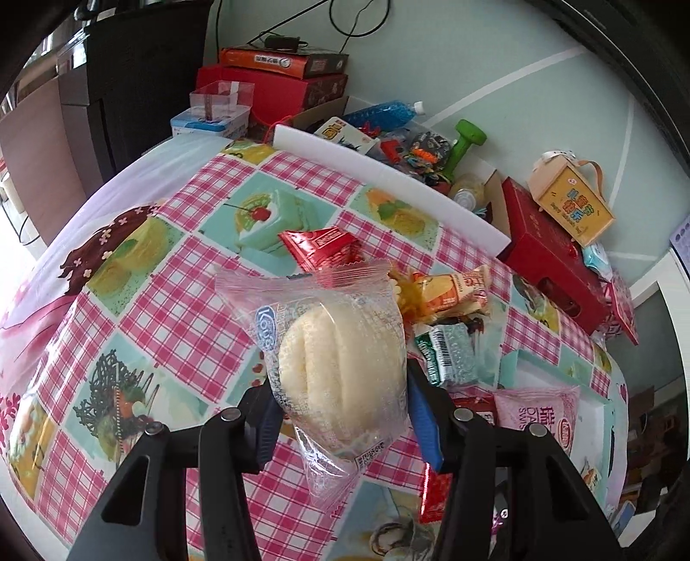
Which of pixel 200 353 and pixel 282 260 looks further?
pixel 282 260

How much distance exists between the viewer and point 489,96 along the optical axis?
0.403m

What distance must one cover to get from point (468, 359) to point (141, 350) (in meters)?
0.304

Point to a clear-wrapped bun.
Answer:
[336, 358]

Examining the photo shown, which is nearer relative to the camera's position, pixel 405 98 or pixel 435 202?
pixel 435 202

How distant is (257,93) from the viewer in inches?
16.03

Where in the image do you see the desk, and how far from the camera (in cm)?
(172,276), 22.0 cm

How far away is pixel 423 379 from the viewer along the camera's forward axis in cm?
10.0

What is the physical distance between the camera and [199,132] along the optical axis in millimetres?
373

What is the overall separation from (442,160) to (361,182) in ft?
0.953

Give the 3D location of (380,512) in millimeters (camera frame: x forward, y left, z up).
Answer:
(165, -31, -179)

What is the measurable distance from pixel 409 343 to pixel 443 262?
0.399ft

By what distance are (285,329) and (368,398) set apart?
0.042 meters

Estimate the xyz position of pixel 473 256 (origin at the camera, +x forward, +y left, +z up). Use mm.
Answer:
(331, -179, 56)

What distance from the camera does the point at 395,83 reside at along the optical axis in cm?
47.2

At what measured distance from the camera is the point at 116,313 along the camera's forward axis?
18.4cm

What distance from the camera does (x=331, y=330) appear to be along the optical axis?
10.0 centimetres

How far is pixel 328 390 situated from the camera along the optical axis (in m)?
0.094
